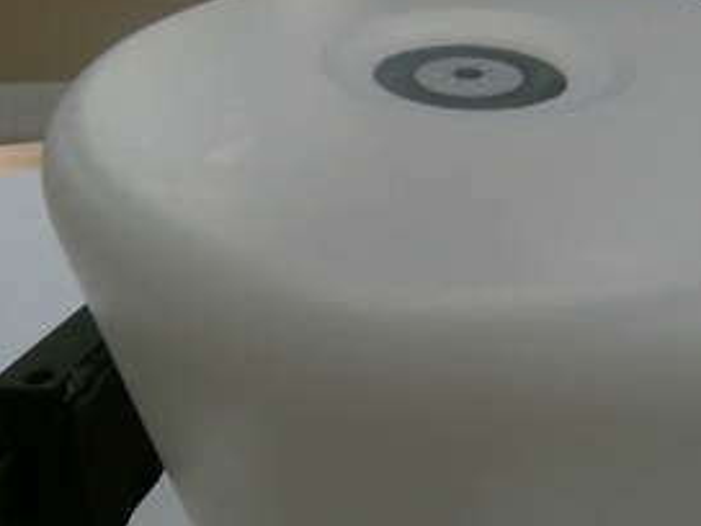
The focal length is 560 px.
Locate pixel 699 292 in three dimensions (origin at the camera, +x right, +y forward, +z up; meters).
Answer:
(0.029, 0.044, -0.002)

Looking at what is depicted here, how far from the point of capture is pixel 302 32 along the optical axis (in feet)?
0.259

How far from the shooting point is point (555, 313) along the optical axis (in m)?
0.044

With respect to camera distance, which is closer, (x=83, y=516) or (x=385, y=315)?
(x=385, y=315)

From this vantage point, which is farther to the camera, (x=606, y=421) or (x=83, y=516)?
(x=83, y=516)

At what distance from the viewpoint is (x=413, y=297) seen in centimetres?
4.5

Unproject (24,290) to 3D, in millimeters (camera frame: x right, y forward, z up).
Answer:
(-153, 269, -13)

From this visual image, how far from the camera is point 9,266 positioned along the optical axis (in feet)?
0.924

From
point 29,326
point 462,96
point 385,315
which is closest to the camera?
point 385,315

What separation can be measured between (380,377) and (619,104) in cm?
4.2

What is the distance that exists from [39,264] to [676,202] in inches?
11.84

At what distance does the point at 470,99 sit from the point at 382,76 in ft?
0.039

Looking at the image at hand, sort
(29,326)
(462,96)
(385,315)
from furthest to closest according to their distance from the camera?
(29,326) > (462,96) > (385,315)

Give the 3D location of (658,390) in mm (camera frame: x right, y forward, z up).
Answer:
(25, 44, -10)

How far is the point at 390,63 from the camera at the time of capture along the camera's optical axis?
0.073 meters

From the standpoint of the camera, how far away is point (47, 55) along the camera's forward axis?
144.4 cm

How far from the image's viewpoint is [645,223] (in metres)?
0.049

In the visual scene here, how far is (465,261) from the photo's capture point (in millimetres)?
47

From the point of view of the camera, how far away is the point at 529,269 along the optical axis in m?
0.046

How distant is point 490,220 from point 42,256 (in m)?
0.296

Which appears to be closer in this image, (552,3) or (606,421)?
(606,421)

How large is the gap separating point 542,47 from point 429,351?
0.165 feet
